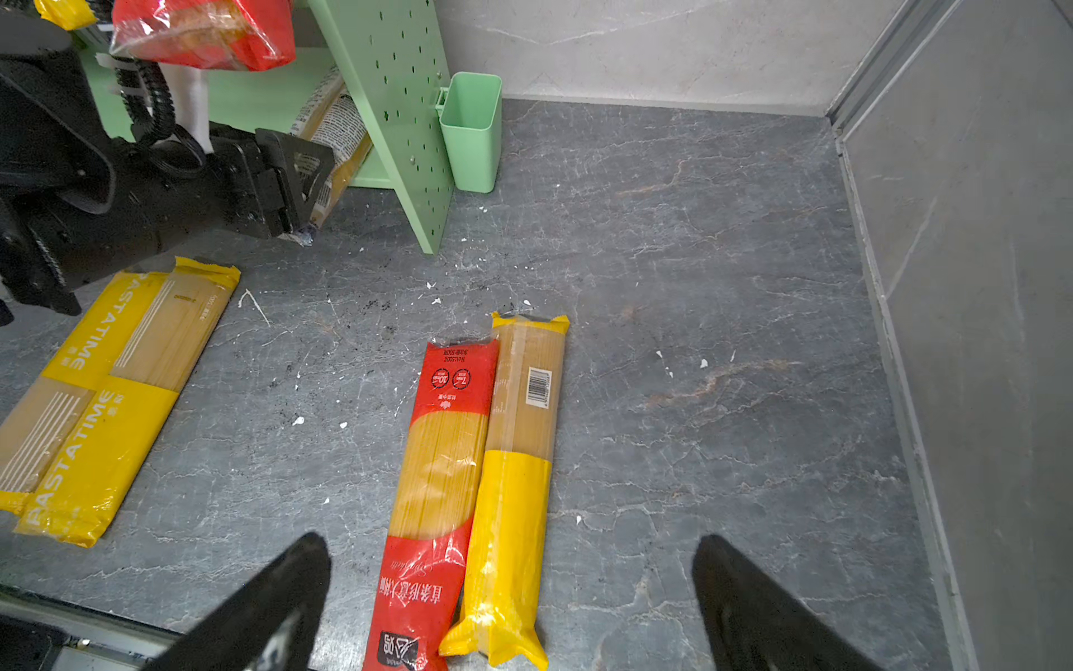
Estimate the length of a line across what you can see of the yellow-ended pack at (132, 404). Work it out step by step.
True size ≈ 8.4 cm
Opposite edges: (100, 384), (163, 423)
Size in the image = √((163 - 100)² + (423 - 384)²) = 74 px
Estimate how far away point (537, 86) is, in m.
0.60
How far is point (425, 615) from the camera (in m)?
0.30
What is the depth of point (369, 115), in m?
0.31
